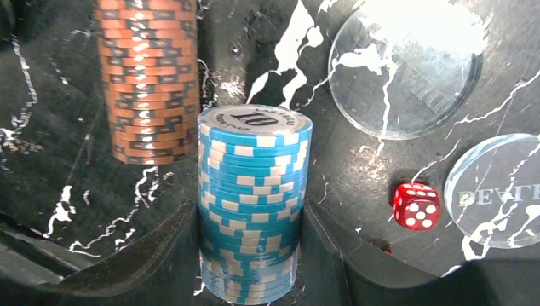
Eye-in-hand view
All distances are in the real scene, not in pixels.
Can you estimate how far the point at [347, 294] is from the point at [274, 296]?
6.6 cm
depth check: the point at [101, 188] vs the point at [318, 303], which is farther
the point at [101, 188]
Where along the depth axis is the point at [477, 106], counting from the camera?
17.1 cm
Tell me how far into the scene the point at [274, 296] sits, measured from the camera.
13.7 cm
